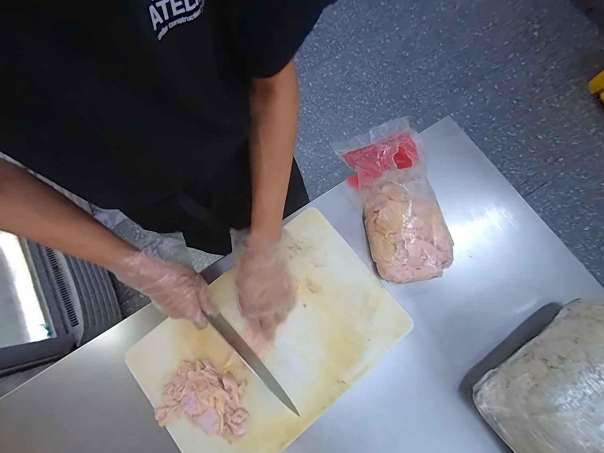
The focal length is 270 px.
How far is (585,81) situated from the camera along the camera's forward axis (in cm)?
161.5

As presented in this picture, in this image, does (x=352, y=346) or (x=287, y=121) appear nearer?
(x=287, y=121)

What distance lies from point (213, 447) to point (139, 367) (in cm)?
19.0

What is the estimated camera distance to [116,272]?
38.3 centimetres

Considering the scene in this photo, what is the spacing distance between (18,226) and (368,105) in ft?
5.28

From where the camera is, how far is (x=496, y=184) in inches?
21.37

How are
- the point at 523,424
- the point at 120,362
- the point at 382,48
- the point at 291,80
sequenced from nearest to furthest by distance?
1. the point at 291,80
2. the point at 523,424
3. the point at 120,362
4. the point at 382,48

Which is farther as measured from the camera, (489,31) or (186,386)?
(489,31)

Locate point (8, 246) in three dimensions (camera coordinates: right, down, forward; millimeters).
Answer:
(-1081, 73, 1009)

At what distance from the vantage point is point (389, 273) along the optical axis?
19.37 inches

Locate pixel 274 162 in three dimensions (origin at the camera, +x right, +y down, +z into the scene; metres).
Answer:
(-0.037, -0.088, 0.376)

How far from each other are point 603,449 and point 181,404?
1.925 feet

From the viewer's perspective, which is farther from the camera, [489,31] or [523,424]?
[489,31]

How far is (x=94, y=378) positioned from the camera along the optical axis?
920 mm

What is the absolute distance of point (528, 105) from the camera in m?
1.59

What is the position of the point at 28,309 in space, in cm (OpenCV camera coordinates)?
(-96.9, 29.6, 96.8)

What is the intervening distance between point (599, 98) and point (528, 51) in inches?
18.67

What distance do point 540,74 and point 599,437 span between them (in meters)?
2.04

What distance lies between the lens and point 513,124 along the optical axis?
1560mm

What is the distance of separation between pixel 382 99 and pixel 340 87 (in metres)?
0.26

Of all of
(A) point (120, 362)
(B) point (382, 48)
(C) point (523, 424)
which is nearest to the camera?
(C) point (523, 424)

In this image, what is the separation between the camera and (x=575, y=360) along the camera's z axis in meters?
0.39

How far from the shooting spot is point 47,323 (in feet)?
3.14
